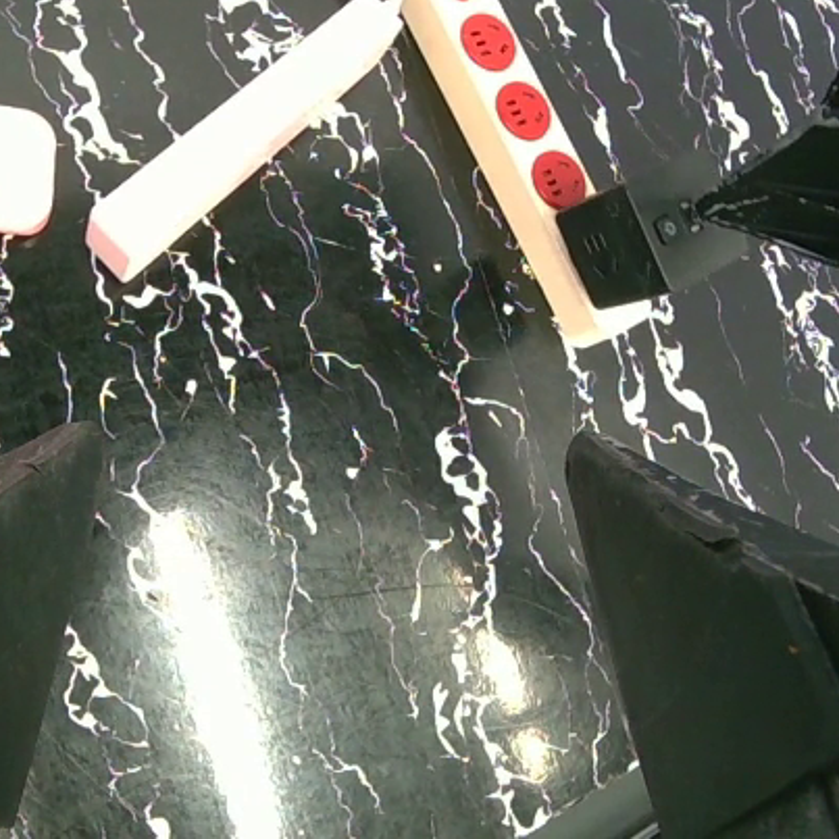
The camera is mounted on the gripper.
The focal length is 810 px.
Looking through the wrist camera, on which side of the gripper would you find the pink bar: right or left?
A: left B: right
-> A
Of right or left, which half of the picture lacks the pink bar?
A: right B: left
-> A
